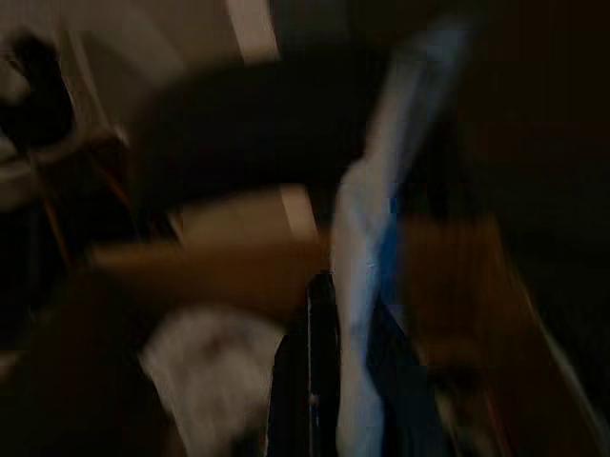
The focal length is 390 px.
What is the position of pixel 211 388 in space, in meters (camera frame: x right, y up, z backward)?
(-0.085, -0.148, -0.344)

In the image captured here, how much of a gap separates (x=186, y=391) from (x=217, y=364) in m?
0.037

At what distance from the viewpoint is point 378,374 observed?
0.066m

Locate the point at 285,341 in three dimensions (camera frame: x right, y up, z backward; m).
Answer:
(-0.004, -0.024, -0.077)

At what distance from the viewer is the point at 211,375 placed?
1.171ft

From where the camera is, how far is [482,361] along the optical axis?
441 millimetres

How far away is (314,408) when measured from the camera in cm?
6.4

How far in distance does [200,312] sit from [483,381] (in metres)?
0.321

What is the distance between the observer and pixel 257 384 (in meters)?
0.340

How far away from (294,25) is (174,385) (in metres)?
0.505

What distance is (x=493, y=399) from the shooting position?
0.415m

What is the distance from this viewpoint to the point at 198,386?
1.140ft

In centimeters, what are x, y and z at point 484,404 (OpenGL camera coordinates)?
(18.9, -19.2, -40.9)

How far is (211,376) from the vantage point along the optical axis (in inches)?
14.02

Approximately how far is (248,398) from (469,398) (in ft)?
0.789

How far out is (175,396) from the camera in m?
0.341
